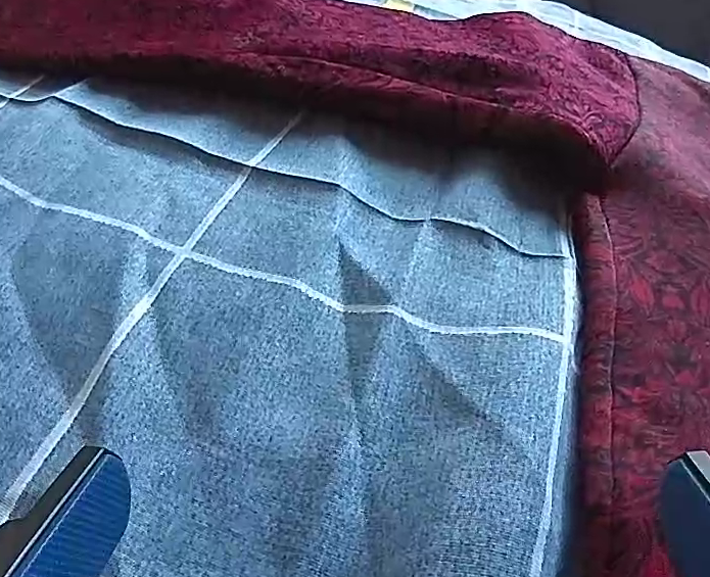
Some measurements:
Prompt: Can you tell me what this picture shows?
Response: It shows a wrinkled blue-grey cloth with white crossing lines beside a dark red patterned fabric, with the gripper's two fingers at the bottom edges.

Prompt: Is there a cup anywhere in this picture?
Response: No, there's no cup.

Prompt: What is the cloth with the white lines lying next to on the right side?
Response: It is next to a dark red patterned fabric.

Prompt: So how far is the spot at x=240, y=13 from the spot at x=327, y=347? I need it in inches. Return JSON.
Response: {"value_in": 8.3}

